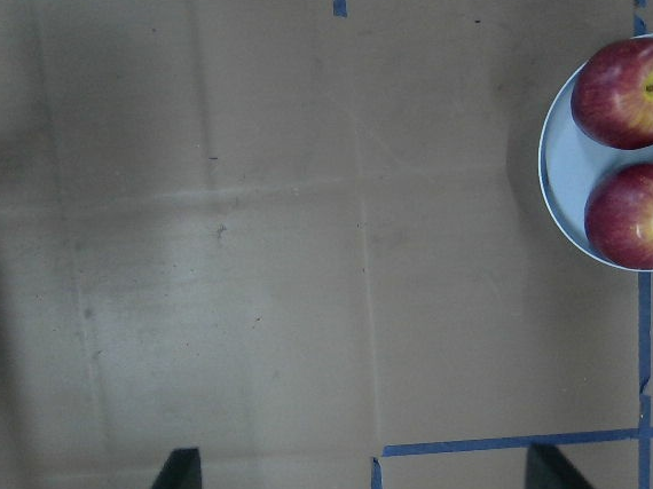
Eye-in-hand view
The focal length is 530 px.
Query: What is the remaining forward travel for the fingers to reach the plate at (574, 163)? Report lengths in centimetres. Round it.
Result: 28 cm
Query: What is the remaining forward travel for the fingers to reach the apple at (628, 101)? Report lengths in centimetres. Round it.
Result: 22 cm
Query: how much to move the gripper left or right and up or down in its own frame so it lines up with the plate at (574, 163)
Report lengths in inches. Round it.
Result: right: 7 in and up: 4 in
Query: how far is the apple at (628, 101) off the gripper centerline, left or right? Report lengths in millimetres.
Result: right: 195 mm
